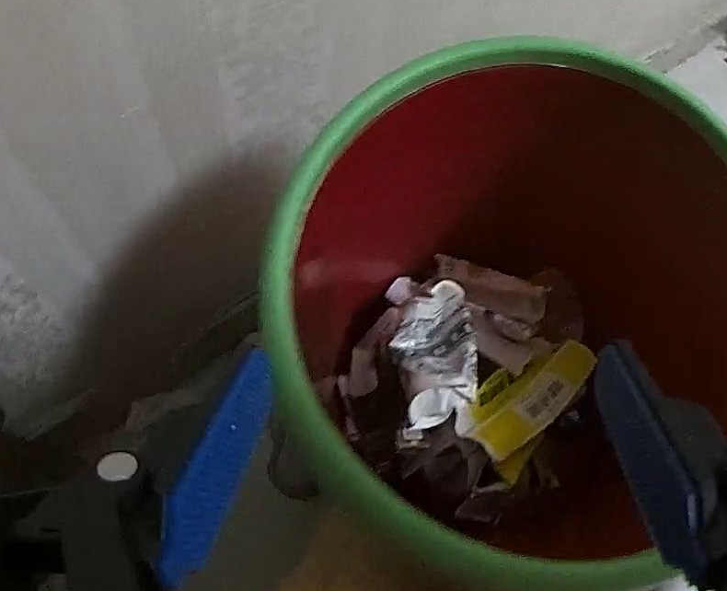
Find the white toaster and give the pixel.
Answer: White toaster not visible
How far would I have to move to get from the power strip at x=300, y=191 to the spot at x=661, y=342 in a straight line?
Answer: Power strip not visible
